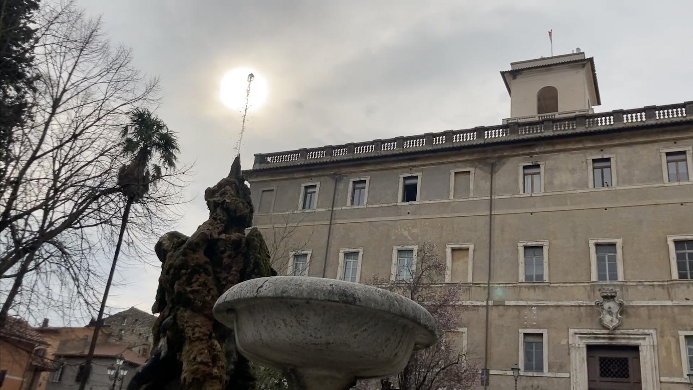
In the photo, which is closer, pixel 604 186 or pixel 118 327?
pixel 604 186

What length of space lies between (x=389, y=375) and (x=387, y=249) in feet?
68.0

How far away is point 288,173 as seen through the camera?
97.8 feet

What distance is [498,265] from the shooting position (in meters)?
23.0

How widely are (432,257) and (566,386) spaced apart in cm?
674

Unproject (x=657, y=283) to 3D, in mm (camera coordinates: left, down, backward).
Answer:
(-11057, 3165, -20156)

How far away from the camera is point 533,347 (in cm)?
2128

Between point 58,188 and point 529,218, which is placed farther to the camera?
point 529,218

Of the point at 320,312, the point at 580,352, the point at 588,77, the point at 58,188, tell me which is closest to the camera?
the point at 320,312

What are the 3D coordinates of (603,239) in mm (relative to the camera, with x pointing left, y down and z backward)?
(-9795, 1699, -21578)

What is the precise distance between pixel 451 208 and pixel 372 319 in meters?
21.4

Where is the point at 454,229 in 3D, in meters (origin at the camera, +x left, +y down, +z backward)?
(-4.67, 1.50, -24.41)

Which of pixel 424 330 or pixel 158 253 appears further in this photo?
pixel 158 253

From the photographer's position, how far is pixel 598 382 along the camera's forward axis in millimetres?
20031

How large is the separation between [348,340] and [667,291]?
64.7 feet

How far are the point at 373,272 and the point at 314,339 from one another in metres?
21.5

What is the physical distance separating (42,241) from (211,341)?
5750 mm

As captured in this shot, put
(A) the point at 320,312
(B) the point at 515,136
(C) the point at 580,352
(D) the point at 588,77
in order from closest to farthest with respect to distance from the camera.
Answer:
(A) the point at 320,312, (C) the point at 580,352, (B) the point at 515,136, (D) the point at 588,77

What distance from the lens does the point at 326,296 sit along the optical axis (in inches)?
148

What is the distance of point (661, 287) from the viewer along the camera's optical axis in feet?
65.8

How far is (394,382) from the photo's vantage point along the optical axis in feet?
52.9

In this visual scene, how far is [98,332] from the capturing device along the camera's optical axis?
15688mm

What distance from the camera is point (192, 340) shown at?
598 centimetres
